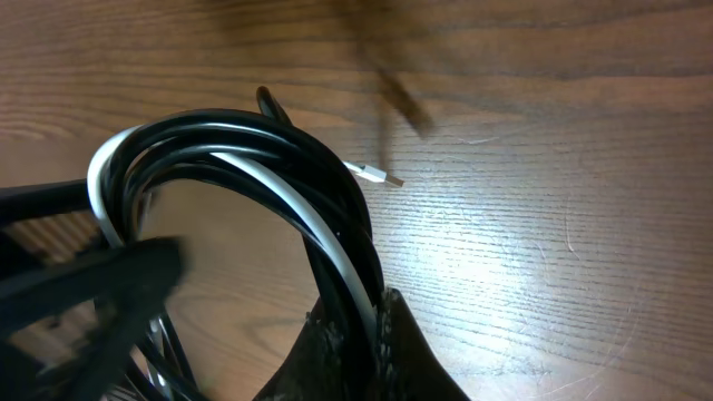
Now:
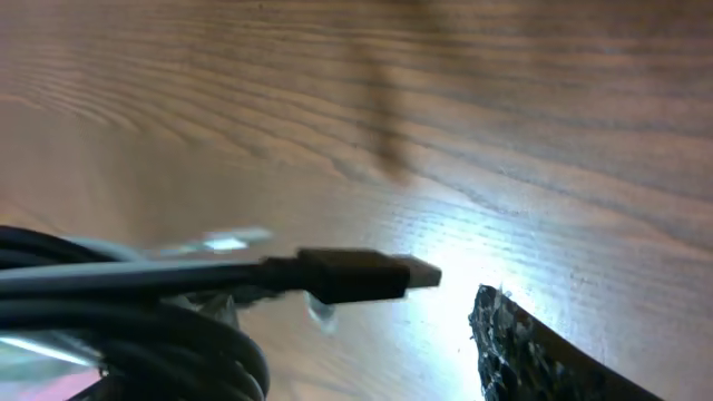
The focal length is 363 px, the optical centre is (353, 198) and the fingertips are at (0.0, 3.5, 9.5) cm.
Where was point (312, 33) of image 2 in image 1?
[197, 12]
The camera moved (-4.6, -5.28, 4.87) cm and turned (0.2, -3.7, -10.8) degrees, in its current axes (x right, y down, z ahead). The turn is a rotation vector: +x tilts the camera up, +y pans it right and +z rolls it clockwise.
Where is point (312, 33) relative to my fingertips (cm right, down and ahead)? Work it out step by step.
Same point in image 1: (197, 12)
Lens distortion: small
Corrected for the turn = (197, 12) rotated by (-0.2, 3.7, 10.8) degrees = (260, -5)
Parallax in x = 260 - 312 = -52 px
Pixels from centre = 260 - 353 = -93 px
Depth = (focal length * move right - pixels from centre * move ahead) / parallax = (363 * (-4.6) - (-93) * 4.87) / (-52) = (-1669.8 - (-452.91)) / (-52) = -1216.89 / (-52) = 23.4 cm
Right of the camera = (x - centre x) * depth / focal length = (312 - 353) * 23.4 / 363 = -2.6 cm
Down from the camera = (y - centre y) * depth / focal length = (33 - 198) * 23.4 / 363 = -10.6 cm
From the fingertips = (right, down, depth) - fingertips = (-2.6, -10.6, 23.4) - (0.0, 3.5, 9.5) = (-2.6, -14.1, 13.9) cm
If I closed now, would that point be between the fingertips? no
